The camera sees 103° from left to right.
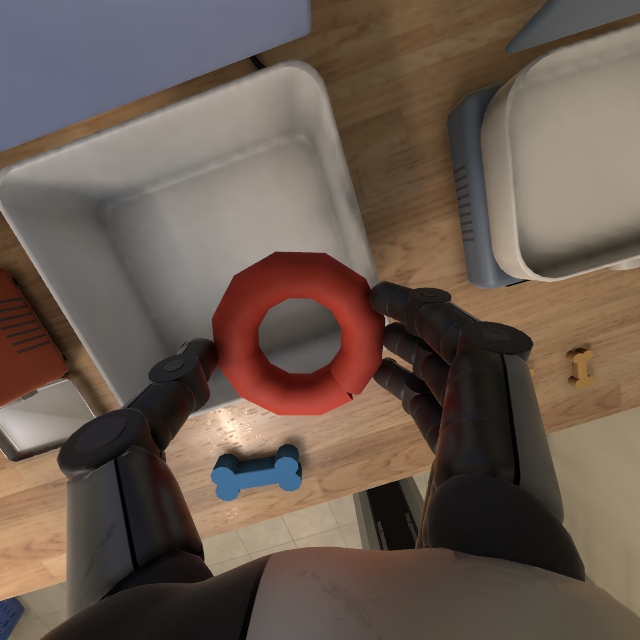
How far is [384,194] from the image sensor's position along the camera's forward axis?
29.0 cm

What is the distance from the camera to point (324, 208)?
0.240m

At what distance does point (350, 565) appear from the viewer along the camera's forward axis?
31mm

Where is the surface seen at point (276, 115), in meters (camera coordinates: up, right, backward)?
(0.151, -0.032, -0.188)

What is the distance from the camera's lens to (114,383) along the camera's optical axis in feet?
0.628

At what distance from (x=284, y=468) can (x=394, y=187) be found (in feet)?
1.253

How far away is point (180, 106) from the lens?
0.488 ft

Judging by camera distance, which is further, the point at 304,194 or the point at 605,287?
the point at 605,287

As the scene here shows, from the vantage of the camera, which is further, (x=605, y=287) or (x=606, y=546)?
(x=606, y=546)

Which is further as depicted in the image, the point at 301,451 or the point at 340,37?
the point at 301,451

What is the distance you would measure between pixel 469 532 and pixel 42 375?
41.2 cm

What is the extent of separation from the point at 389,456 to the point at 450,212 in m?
0.343

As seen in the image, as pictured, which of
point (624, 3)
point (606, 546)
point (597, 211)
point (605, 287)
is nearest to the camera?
point (624, 3)

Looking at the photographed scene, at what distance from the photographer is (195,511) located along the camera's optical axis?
1.282ft

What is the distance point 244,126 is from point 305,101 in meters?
0.048

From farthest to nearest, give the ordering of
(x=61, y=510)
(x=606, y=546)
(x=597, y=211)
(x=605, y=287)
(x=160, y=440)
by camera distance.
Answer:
(x=606, y=546) > (x=61, y=510) > (x=605, y=287) > (x=597, y=211) > (x=160, y=440)

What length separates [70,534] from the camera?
57 millimetres

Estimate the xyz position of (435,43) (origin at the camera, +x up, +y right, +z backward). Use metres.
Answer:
(0.279, 0.116, -0.257)

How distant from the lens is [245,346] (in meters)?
0.128

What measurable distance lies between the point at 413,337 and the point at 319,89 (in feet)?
0.503

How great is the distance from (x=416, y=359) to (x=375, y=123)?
10.91 inches

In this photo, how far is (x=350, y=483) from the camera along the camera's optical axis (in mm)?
390

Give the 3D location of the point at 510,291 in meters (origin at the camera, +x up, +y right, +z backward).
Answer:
(0.036, 0.243, -0.325)
